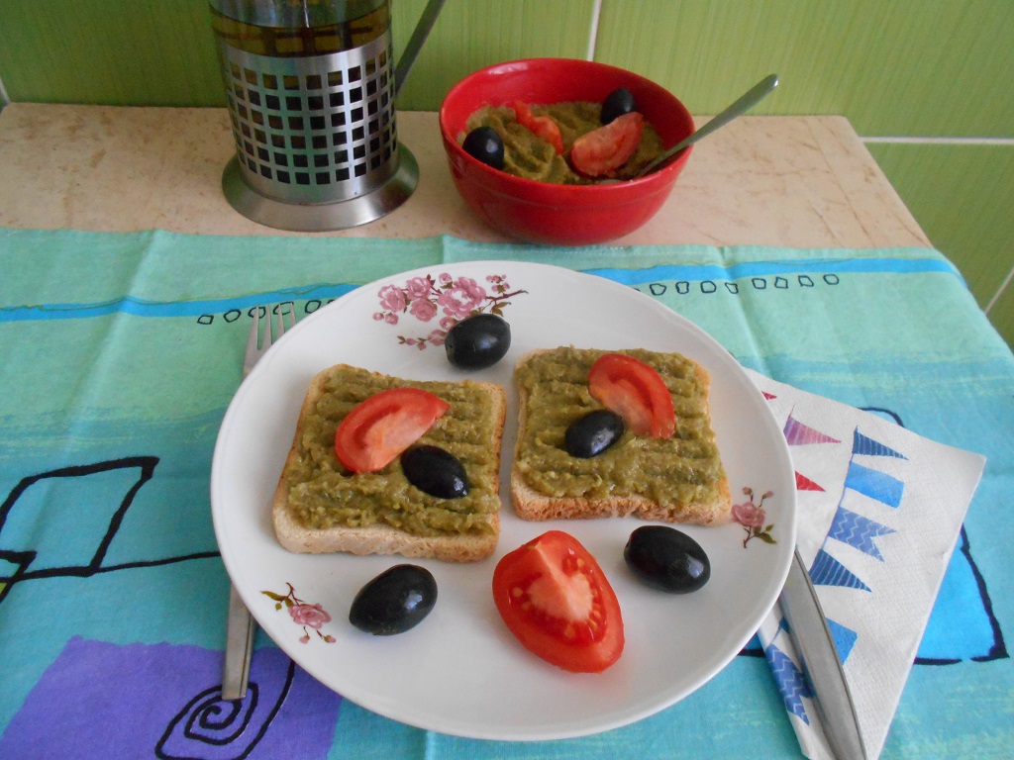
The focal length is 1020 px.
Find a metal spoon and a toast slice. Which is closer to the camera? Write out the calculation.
Metal spoon: at (718, 121), depth ≈ 55.3 cm
Toast slice: at (387, 493), depth ≈ 42.9 cm
Depths: 42.9 < 55.3
Closer to the camera: toast slice
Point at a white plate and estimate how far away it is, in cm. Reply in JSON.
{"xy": [466, 618], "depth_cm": 40.8}
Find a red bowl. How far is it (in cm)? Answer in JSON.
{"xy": [559, 200], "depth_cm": 56.3}
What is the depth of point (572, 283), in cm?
53.5
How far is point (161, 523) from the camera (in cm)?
45.4
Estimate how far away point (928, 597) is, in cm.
43.4
